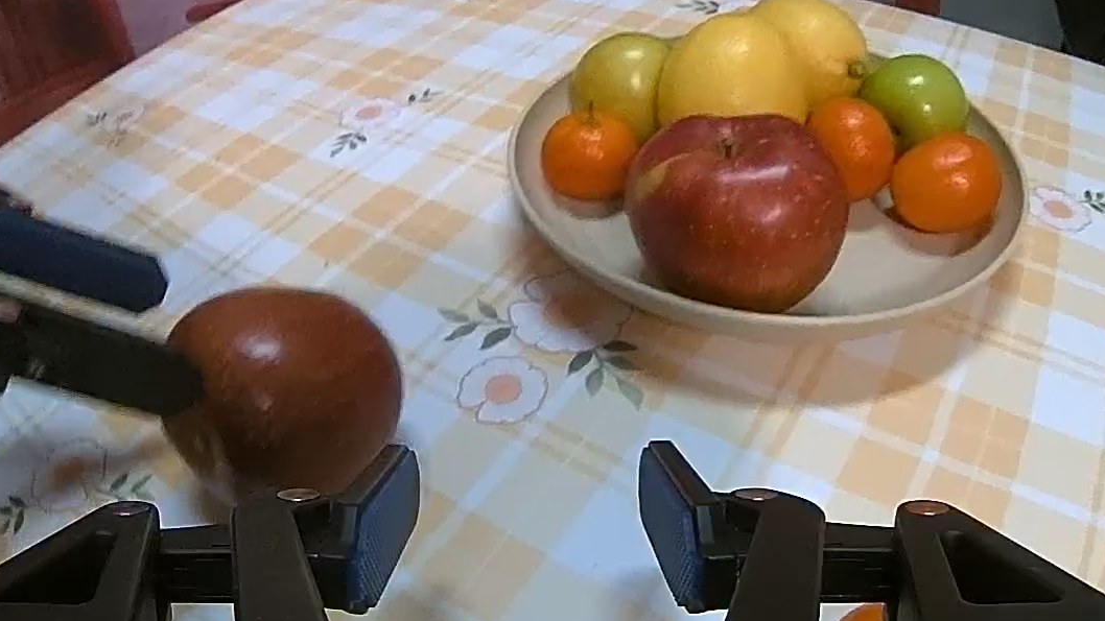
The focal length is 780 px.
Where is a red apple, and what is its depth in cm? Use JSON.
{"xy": [734, 204], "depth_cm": 19.9}
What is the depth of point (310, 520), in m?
0.100
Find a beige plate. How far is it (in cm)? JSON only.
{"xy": [891, 275], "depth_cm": 24.6}
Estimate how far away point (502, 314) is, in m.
0.258
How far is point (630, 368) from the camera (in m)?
0.235
